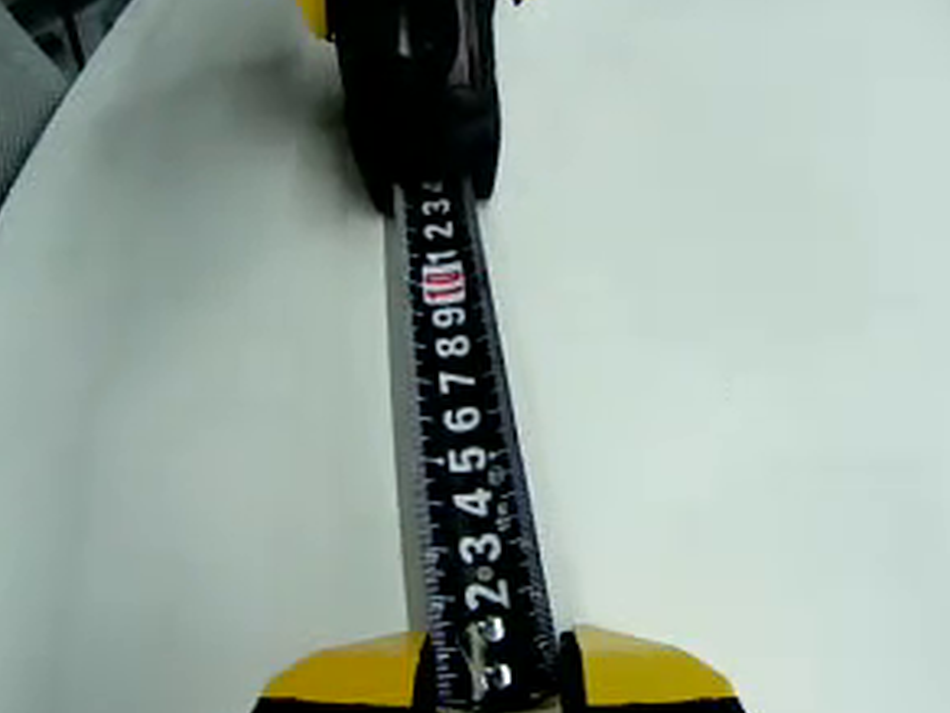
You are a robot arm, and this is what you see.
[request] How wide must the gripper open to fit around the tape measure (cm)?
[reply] 2.2cm
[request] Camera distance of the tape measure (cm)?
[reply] 13.5cm
